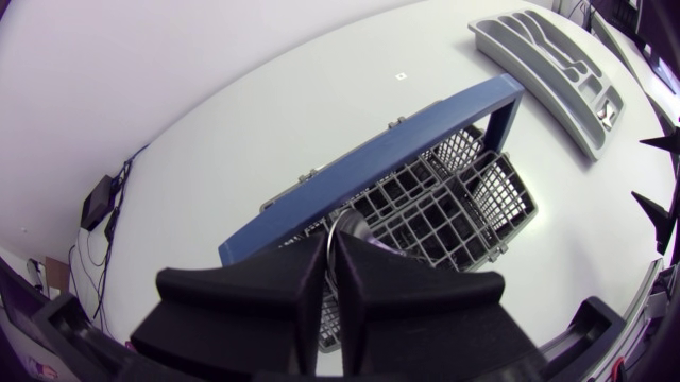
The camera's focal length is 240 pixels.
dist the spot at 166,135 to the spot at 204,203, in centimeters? about 33 cm
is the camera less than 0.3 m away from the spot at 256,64 nope
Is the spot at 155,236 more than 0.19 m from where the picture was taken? yep
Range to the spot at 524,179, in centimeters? about 26 cm
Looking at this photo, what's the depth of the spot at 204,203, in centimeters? about 41 cm
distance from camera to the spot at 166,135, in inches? about 23 in
